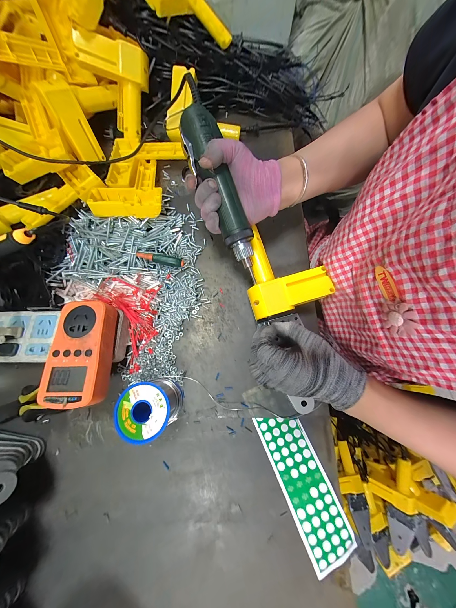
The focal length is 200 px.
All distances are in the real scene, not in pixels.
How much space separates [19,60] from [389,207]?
23.72 inches

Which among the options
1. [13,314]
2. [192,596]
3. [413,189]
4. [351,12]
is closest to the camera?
[413,189]

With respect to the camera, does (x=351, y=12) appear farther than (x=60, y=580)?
Yes

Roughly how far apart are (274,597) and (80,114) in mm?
758

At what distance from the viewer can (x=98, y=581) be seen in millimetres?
249

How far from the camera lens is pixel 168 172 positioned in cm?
40.9

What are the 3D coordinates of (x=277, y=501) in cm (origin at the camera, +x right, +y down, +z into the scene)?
(6.5, 26.2, 26.5)

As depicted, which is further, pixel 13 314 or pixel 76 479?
pixel 13 314

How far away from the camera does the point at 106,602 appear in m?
0.245

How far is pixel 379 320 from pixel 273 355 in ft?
0.427

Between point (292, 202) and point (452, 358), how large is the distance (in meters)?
0.255

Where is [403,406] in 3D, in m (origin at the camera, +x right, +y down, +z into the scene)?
(0.190, 0.111, 0.217)

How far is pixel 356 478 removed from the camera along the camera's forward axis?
0.698m

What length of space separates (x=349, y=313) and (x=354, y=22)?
701 mm

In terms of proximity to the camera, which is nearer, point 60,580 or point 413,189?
point 413,189

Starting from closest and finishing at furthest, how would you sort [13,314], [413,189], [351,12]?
[413,189]
[13,314]
[351,12]

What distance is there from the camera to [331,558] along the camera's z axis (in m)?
0.243

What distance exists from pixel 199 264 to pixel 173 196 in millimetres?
156

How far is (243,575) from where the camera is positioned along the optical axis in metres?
0.247

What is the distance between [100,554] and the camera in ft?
0.837

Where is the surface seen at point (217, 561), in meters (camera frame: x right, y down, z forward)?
(-0.013, 0.322, 0.251)

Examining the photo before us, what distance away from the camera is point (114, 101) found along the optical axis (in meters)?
0.394

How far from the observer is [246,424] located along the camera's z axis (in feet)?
0.948
